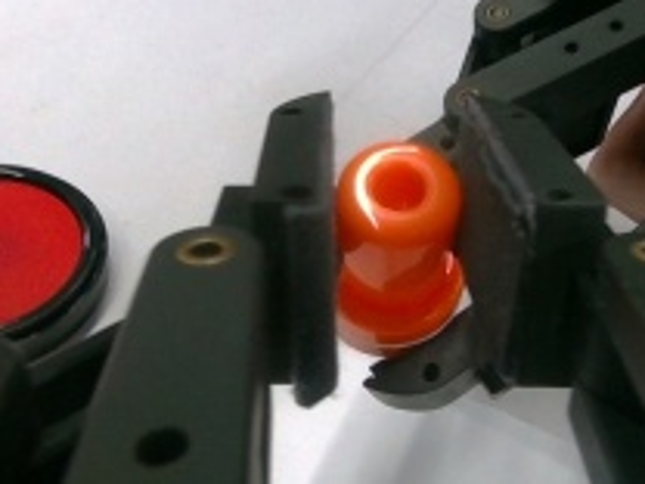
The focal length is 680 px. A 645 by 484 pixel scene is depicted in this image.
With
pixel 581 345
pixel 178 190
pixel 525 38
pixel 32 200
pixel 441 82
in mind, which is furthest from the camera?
pixel 441 82

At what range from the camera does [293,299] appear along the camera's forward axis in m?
0.081

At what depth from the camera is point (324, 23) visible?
32.3 cm

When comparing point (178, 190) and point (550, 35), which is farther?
point (178, 190)

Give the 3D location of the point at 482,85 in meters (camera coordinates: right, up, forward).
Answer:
(0.033, 0.032, 0.134)

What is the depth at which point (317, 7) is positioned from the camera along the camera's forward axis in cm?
33.2

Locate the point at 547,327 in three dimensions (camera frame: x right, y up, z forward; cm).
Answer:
(2.8, -1.0, 8.2)

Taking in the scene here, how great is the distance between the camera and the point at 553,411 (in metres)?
0.202

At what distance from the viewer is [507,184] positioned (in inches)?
3.32

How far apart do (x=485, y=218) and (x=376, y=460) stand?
0.112 m

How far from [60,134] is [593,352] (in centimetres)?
21.8

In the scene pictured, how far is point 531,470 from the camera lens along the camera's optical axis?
0.189m

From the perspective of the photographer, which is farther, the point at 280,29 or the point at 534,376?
the point at 280,29

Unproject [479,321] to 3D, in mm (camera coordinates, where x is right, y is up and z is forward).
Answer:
(22, -11, 94)

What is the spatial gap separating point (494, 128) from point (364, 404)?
11.8 centimetres

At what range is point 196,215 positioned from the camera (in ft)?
0.755

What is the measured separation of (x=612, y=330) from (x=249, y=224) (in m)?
0.042

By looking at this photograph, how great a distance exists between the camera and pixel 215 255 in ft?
0.248

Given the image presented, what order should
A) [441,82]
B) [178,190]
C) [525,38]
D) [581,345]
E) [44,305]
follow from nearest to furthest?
[581,345] → [525,38] → [44,305] → [178,190] → [441,82]

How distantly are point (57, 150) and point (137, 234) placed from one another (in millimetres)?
49

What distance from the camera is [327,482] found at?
178 mm

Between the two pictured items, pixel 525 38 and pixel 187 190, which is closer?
pixel 525 38
